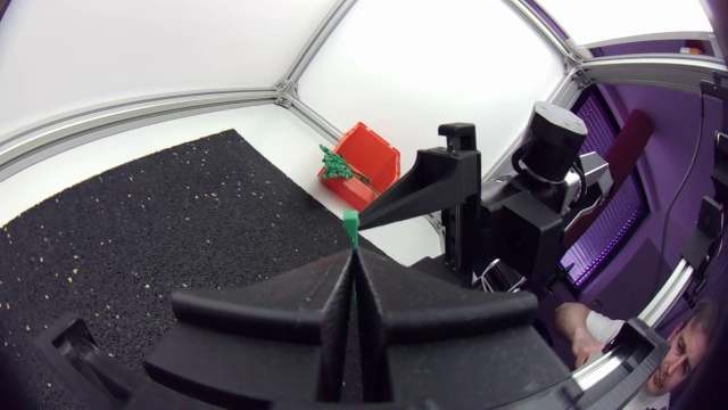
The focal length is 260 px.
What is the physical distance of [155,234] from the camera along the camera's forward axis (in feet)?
0.717

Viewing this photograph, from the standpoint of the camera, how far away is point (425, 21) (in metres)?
0.649

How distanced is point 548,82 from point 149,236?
1.029 meters

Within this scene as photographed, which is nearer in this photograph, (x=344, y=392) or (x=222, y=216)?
(x=344, y=392)

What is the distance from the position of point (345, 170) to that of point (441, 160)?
29.0 centimetres

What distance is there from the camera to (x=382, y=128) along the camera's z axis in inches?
31.33

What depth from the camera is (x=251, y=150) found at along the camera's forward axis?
1.520 ft

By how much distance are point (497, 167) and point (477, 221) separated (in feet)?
2.191

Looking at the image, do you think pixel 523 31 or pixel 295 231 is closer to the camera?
pixel 295 231

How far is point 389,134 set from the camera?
2.619 feet

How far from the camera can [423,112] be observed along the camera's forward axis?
2.466 ft

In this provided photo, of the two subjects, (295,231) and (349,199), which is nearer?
(295,231)

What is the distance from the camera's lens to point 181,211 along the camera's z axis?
26.6 centimetres

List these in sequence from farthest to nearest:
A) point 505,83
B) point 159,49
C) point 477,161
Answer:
1. point 505,83
2. point 159,49
3. point 477,161

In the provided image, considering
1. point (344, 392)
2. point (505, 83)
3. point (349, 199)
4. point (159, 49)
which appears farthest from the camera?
point (505, 83)

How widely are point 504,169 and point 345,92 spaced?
0.564m

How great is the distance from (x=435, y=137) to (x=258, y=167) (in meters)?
0.551

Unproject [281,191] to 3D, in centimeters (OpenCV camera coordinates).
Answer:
(-12.3, 1.0, 43.2)

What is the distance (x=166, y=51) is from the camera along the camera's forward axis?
30.9cm

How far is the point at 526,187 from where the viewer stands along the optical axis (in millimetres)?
184

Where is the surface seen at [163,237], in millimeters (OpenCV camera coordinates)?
(-209, 57, 224)

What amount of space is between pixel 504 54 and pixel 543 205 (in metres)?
0.718

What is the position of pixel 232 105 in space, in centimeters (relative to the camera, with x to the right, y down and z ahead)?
(-29.6, -19.7, 56.2)
